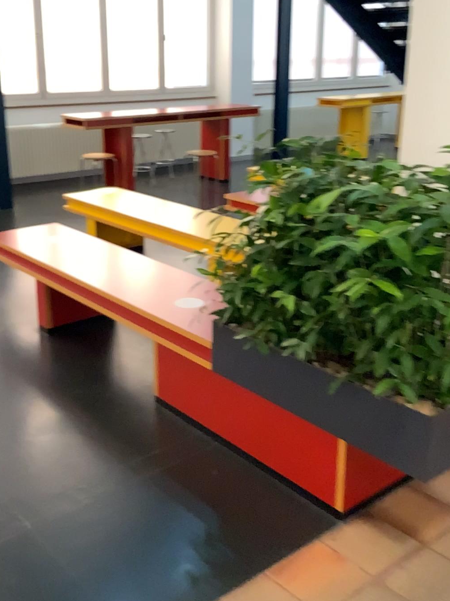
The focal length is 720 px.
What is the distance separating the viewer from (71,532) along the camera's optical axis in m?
2.46

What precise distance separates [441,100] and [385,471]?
1516mm

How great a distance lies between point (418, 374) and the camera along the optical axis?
7.08 feet

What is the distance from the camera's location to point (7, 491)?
105 inches

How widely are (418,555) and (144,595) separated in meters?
0.89

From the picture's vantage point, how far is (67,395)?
338 cm

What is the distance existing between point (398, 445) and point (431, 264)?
0.56 m

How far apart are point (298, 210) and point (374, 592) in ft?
3.95

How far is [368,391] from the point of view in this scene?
7.50 ft

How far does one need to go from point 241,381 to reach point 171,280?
91cm

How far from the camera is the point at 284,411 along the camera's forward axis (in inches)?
103

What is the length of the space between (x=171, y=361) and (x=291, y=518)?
0.88 metres

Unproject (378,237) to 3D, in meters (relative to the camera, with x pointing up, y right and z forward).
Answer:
(0.18, 0.45, 2.09)

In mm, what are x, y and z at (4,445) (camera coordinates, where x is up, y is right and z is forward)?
(-589, -904, 2957)

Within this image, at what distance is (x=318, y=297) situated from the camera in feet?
7.91

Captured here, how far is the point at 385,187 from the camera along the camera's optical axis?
7.53ft

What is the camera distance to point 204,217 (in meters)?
4.90

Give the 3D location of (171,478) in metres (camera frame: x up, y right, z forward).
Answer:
(-0.67, -0.21, 2.78)
